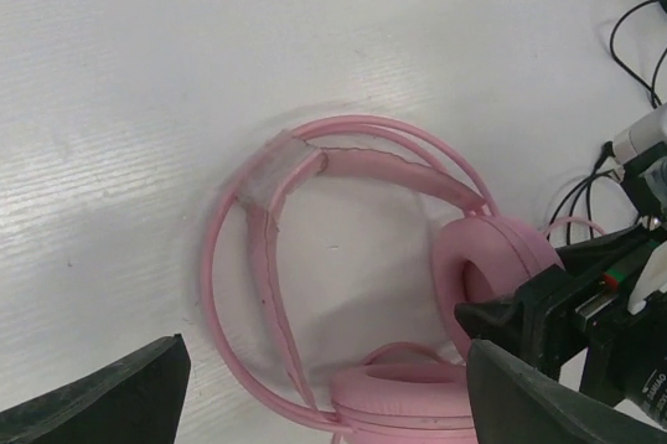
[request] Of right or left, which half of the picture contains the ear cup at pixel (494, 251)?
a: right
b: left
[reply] a
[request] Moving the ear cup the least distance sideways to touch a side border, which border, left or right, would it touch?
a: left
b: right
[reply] b
